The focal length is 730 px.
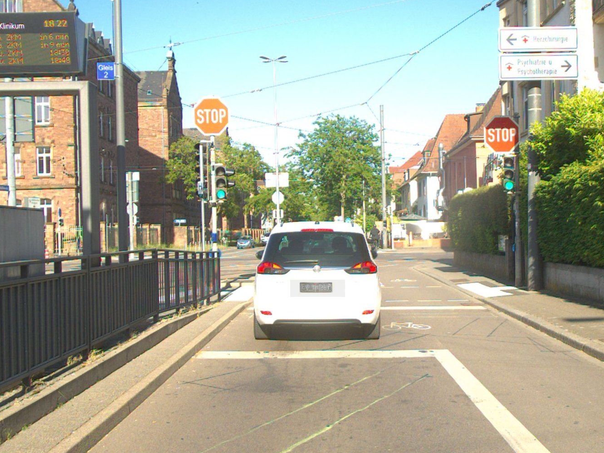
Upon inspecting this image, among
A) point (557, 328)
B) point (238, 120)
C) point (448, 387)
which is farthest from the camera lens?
point (238, 120)

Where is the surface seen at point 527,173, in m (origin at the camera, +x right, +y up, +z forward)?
(6.66, 1.50, 21.35)

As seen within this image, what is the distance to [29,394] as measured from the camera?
18.8ft

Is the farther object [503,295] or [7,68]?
[503,295]

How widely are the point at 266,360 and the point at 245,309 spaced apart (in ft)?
18.2

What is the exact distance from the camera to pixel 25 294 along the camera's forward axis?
578 centimetres

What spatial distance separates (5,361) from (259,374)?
10.3ft

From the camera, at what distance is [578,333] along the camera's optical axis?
10003 millimetres

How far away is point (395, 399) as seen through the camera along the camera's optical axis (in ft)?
22.4

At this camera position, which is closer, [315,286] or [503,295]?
[315,286]

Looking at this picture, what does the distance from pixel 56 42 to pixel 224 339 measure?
15.1 feet

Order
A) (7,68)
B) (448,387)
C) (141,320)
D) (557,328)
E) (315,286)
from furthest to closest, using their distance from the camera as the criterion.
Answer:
(557,328) → (315,286) → (141,320) → (7,68) → (448,387)

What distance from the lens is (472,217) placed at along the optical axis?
24.3 m

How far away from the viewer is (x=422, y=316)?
43.0ft

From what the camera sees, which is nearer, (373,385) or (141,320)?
(373,385)

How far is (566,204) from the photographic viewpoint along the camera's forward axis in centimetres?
1415

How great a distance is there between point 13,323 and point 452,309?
1004cm

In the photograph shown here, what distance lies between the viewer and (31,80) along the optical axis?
8.00 meters

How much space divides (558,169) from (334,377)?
33.5 feet

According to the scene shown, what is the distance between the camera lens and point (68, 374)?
6524mm

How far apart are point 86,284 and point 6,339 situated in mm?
1717

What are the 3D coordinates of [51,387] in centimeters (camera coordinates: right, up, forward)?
(-203, -124, 606)

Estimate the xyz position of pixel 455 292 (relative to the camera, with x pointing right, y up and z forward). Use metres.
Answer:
(3.76, -1.54, 17.70)
